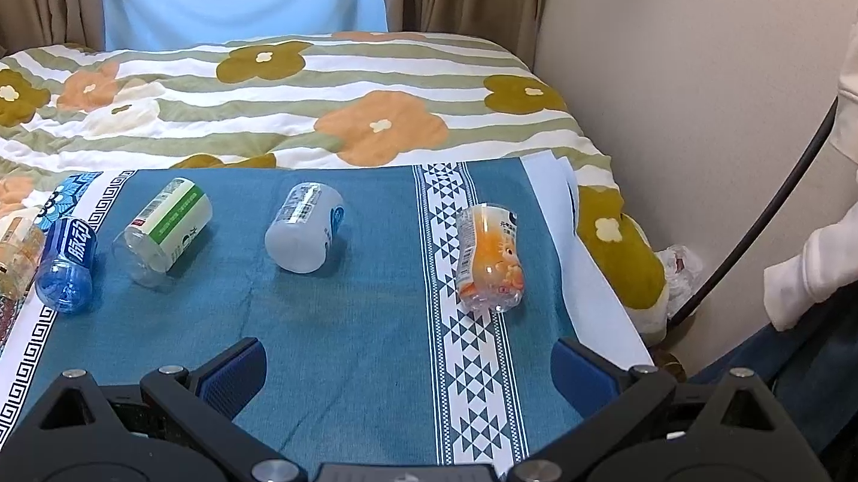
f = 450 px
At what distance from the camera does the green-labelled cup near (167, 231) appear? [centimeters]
About 40 centimeters
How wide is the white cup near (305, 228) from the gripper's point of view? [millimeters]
About 59 millimeters
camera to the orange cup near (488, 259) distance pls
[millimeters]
About 384 millimeters
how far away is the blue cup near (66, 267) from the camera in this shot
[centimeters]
About 35 centimeters
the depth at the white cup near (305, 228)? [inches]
About 16 inches
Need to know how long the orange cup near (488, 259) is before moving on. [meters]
About 0.10 meters
